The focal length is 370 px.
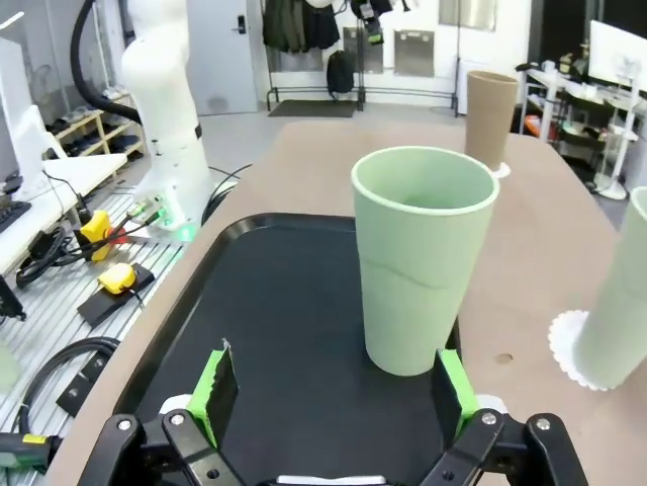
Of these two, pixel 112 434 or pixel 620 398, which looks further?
pixel 620 398

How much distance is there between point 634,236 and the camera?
18.2 cm

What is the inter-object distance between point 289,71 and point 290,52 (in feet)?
1.25

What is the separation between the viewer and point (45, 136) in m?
0.80

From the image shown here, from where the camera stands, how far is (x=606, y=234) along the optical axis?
413 millimetres

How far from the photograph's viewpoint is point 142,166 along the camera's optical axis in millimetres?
2881

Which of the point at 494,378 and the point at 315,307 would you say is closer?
the point at 494,378

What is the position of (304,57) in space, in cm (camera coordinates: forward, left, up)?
(361.7, 23.1, 218.5)

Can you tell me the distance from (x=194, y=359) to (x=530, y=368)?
0.29m

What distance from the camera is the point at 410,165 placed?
9.37 inches

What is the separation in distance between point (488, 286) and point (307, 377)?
0.681 ft

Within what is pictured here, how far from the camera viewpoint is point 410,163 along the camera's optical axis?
0.779 feet

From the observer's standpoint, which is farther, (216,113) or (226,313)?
(216,113)

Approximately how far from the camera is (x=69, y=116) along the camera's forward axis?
7.469ft

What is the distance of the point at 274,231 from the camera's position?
1.442ft

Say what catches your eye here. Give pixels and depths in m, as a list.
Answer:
- coaster (568, 345): 0.281 m

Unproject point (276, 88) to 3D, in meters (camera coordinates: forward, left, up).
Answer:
(3.903, 0.570, 1.932)

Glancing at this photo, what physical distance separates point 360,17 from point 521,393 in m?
0.70
